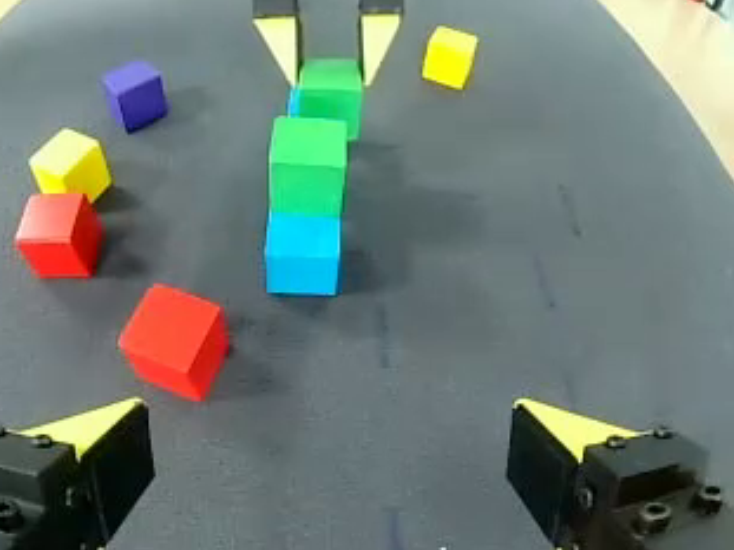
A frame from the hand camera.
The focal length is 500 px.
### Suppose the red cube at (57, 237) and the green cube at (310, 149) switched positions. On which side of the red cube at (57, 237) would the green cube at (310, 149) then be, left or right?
Left

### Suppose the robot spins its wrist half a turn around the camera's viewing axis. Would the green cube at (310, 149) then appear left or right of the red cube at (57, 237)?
Left

